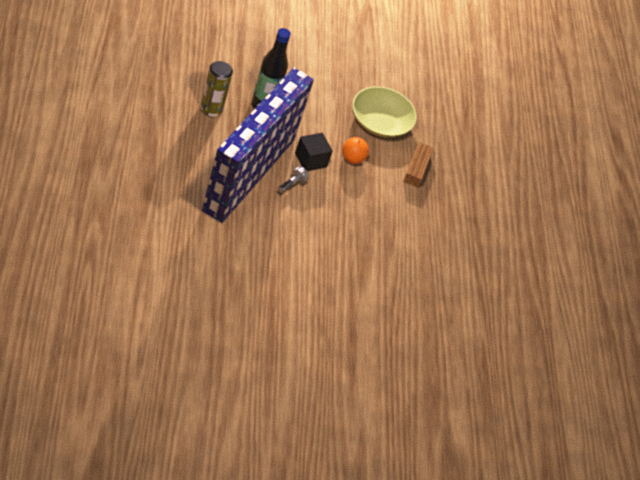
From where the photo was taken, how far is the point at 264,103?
269.3 cm

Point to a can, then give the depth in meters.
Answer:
(216, 88), 2.839 meters

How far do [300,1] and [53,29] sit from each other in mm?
637

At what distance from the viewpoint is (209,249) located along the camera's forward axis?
2.68m

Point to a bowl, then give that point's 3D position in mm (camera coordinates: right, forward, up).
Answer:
(384, 112), at (154, 3048, 305)

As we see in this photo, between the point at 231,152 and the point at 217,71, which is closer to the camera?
the point at 231,152

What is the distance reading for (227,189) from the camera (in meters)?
2.65

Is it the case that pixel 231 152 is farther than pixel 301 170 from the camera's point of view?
No

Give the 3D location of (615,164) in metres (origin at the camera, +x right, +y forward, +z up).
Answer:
(0.725, 3.131, 0.185)

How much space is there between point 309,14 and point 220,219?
73.3 centimetres

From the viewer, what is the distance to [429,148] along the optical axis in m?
2.97

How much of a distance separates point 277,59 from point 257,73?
20.5cm

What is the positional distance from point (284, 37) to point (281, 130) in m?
0.21

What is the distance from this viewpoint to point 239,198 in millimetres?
2750

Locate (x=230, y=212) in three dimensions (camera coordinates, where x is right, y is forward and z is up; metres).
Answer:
(-0.193, 2.746, 0.059)

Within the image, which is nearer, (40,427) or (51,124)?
(40,427)

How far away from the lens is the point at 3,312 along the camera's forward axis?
2475 mm

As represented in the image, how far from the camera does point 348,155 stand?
2.89 metres

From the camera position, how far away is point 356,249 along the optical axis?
2.78 m
